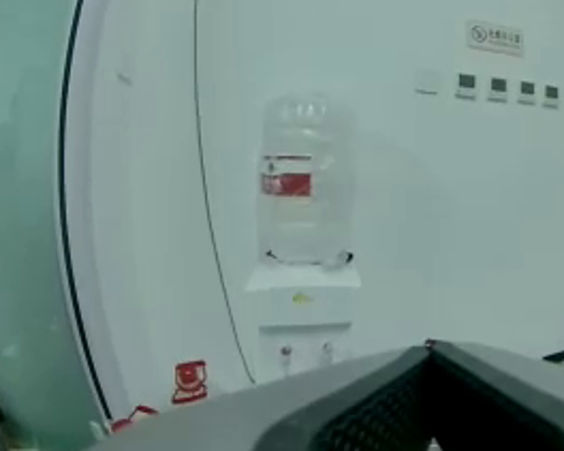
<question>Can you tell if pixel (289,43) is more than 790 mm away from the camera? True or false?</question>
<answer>true</answer>
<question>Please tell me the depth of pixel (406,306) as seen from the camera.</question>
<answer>approximately 1084 mm</answer>
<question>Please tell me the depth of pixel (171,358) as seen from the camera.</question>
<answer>approximately 1183 mm</answer>
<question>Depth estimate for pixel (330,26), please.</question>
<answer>approximately 964 mm</answer>
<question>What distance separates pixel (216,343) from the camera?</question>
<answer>approximately 1161 mm</answer>
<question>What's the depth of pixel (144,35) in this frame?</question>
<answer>approximately 1024 mm</answer>
